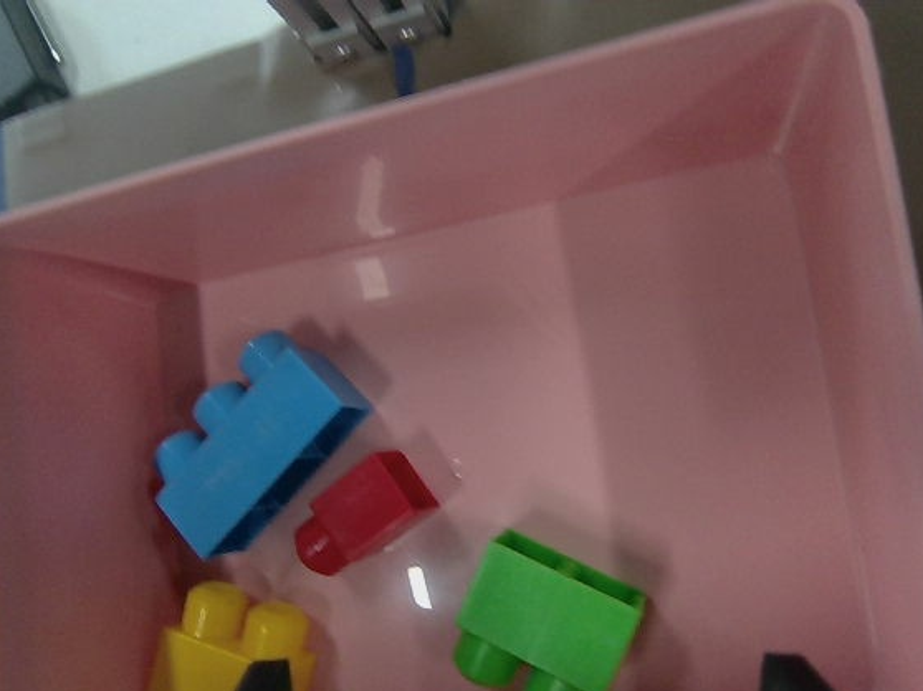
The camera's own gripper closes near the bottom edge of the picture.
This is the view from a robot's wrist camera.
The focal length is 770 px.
What is the full left/right, up/down, forward/back move of the jaws toward the blue block at (275, 428)?
1. 9 centimeters to the right / 3 centimeters down / 17 centimeters forward
2. 9 centimeters to the left / 3 centimeters down / 17 centimeters forward
3. 9 centimeters to the left / 3 centimeters up / 17 centimeters forward
4. 9 centimeters to the right / 3 centimeters up / 17 centimeters forward
Answer: 3
lateral delta fingertips to the yellow block at (205, 653)
1. 12 centimeters to the right
2. 12 centimeters to the left
Answer: 2
does the red block at (371, 505) fall within 10 centimeters of gripper tips
1. No
2. Yes
Answer: 1
How much more forward travel do the fingers need to be level with the yellow block at (205, 653)?
1. 17 centimeters
2. 9 centimeters
3. 2 centimeters
4. 5 centimeters
Answer: 1
To grab the green block at (540, 610), do I steer left or right?
1. left
2. right
Answer: 2
